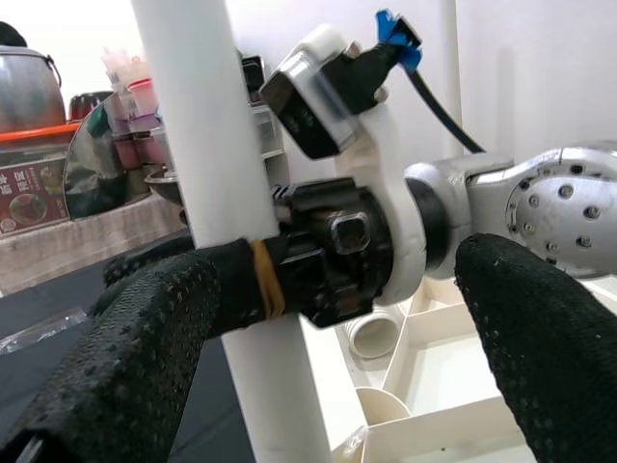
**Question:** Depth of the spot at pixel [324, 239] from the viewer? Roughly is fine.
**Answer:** Around 15 cm.

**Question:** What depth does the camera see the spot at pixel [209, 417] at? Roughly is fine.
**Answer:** Roughly 33 cm from the viewpoint.

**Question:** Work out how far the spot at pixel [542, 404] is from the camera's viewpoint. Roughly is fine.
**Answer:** 7 cm or so.

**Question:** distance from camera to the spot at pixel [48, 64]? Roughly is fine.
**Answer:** The camera is 113 cm from the spot at pixel [48, 64].

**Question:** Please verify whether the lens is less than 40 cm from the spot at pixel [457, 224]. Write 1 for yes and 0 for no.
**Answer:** 1

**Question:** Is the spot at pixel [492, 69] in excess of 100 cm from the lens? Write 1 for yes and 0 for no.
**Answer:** 0

